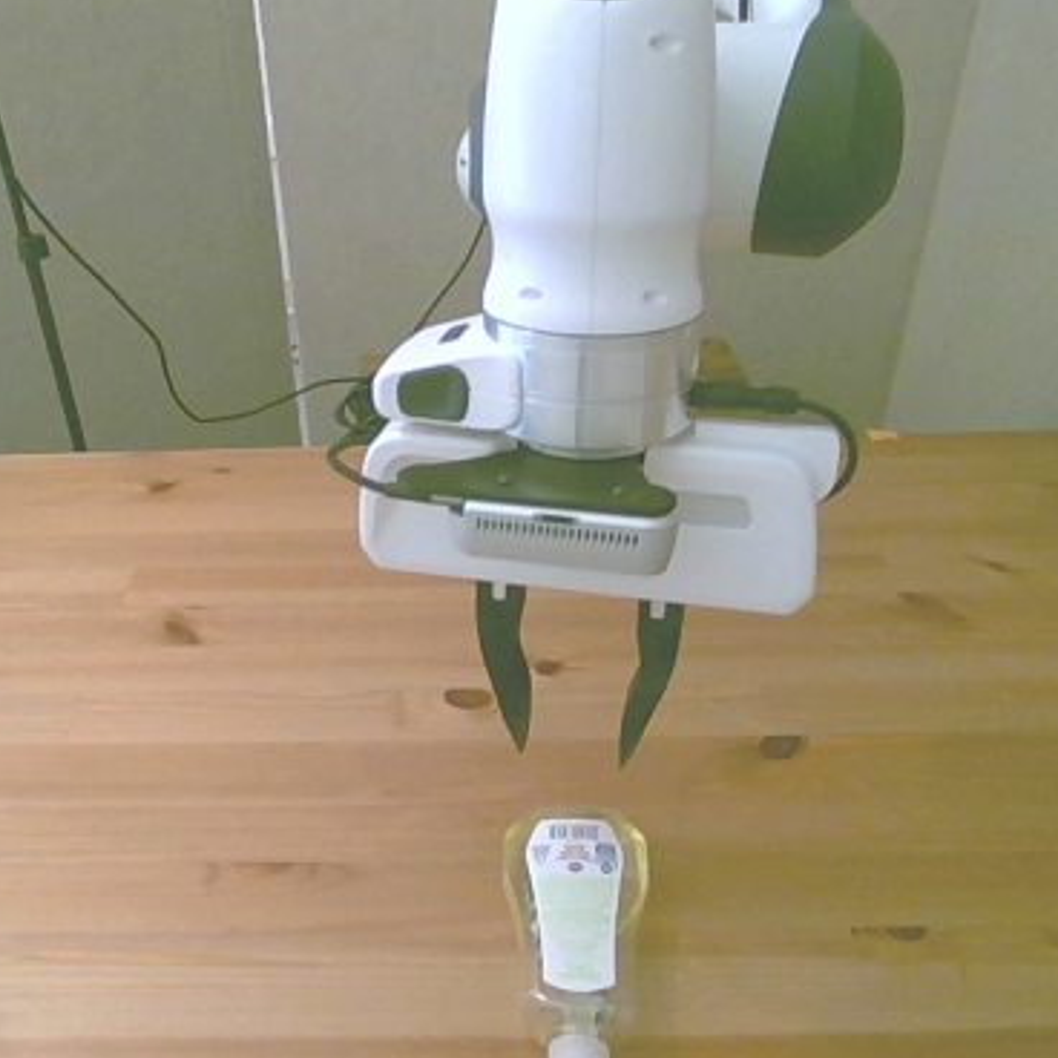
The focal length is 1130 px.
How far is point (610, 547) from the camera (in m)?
0.480
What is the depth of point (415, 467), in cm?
49.4
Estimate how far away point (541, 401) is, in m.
0.434
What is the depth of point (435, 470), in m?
0.491
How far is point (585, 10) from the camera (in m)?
0.375
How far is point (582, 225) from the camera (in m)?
0.401
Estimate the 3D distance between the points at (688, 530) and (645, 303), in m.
0.102
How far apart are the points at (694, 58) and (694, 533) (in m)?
0.182
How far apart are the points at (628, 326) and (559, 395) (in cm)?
3.6
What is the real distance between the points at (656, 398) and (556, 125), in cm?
10.9
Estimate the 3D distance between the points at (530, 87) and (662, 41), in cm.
4.6
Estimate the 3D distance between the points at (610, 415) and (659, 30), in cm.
13.4
